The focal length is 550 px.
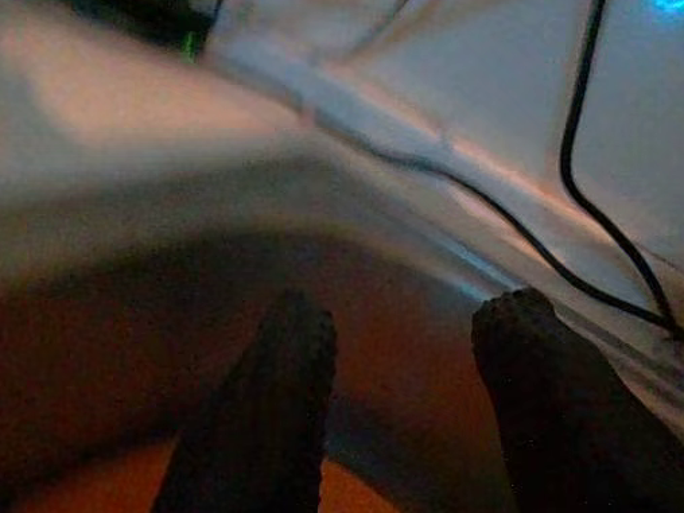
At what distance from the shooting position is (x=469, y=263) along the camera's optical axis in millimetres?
303

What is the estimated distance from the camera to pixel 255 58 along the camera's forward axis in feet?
1.346

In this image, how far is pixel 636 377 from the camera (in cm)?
27.9

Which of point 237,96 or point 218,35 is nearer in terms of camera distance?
point 237,96

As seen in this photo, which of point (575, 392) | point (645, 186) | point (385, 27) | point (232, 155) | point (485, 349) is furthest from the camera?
point (385, 27)

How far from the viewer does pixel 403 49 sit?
14.92 inches

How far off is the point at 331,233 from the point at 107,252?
116 mm

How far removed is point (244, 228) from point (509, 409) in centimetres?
18.8

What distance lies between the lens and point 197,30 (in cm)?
41.6

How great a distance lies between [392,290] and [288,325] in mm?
212

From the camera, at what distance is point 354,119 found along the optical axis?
0.392 m

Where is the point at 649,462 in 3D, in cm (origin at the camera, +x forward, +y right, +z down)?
(5.8, 3.5, 2.4)

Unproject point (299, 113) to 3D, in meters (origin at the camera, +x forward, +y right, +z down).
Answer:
(0.362, -0.029, -0.096)

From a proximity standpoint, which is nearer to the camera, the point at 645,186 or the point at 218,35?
the point at 645,186

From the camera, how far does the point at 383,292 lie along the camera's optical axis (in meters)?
0.293

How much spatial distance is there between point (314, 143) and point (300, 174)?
45 mm

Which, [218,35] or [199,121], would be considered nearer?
[199,121]

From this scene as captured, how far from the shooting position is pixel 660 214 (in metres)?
0.328

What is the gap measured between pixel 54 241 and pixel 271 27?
285 millimetres

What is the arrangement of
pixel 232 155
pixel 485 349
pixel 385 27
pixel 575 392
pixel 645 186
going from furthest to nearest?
pixel 385 27 → pixel 645 186 → pixel 232 155 → pixel 485 349 → pixel 575 392

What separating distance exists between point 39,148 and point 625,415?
212 millimetres

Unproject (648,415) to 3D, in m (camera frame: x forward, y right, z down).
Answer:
(0.065, 0.039, 0.020)

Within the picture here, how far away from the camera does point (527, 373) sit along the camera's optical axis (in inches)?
3.08
